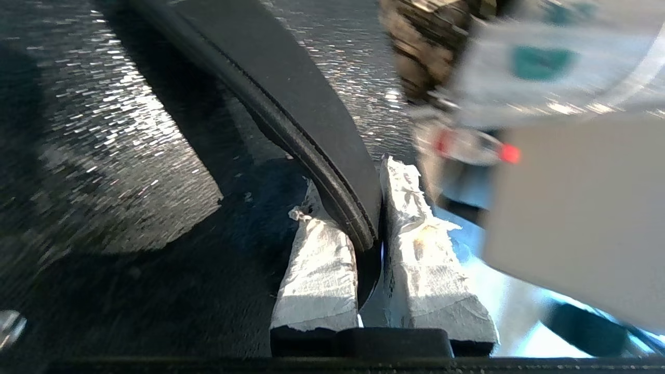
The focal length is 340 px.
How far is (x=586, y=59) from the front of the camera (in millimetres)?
476

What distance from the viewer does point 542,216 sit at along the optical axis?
650 millimetres

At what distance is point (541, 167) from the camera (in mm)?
647

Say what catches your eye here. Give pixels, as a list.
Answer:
- black handle (290,99)

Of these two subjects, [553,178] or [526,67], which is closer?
[526,67]

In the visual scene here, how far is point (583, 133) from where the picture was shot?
0.594 meters

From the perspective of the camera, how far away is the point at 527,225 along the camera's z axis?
672 mm

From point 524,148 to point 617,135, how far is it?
0.148 m

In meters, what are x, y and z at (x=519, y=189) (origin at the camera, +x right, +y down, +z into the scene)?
(0.382, -0.002, 0.681)

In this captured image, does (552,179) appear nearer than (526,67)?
No

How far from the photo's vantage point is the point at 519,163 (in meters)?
0.679

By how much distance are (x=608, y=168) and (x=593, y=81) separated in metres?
0.174

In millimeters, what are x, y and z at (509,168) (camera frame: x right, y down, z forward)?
(368, -48, 693)

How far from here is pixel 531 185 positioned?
664 mm

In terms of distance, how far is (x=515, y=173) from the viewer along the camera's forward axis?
0.687 m

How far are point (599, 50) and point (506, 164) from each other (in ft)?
0.895

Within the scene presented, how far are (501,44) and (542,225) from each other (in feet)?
1.176
